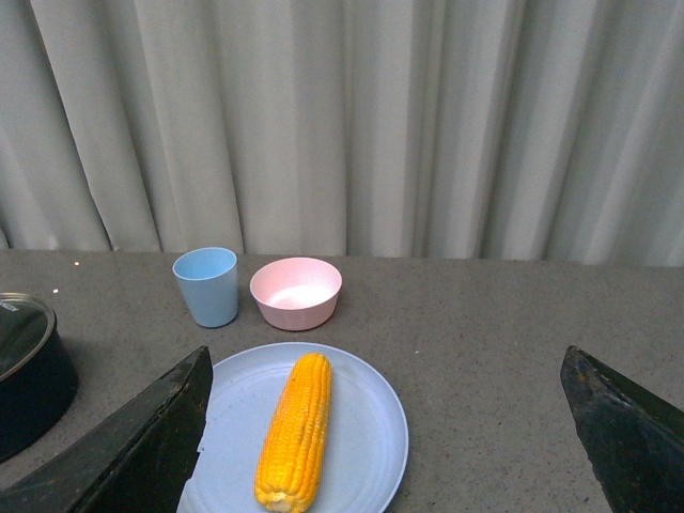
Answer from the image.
Q: How far away from the viewer does pixel (30, 400) sit?
Options: 39.0 centimeters | 22.2 centimeters
A: 39.0 centimeters
Q: From the camera, how far is pixel (224, 195)?
Options: 15.8 centimeters | 66.2 centimeters | 41.0 centimeters | 25.4 centimeters
A: 66.2 centimeters
Q: What depth would a depth sensor at the camera report for pixel (162, 250)?
Options: 74.6 centimeters | 154.7 centimeters
A: 74.6 centimeters
Q: Do you think pixel (431, 257) or pixel (83, 83) is closer to the camera?
Options: pixel (83, 83) | pixel (431, 257)
A: pixel (83, 83)
Q: What's the distance from my viewpoint to pixel (210, 82)?
Options: 57.2 centimeters | 33.5 centimeters
A: 57.2 centimeters
Q: please estimate depth for pixel (306, 150)
Options: 114.2 centimeters | 214.4 centimeters | 60.8 centimeters | 402.6 centimeters
A: 60.8 centimeters
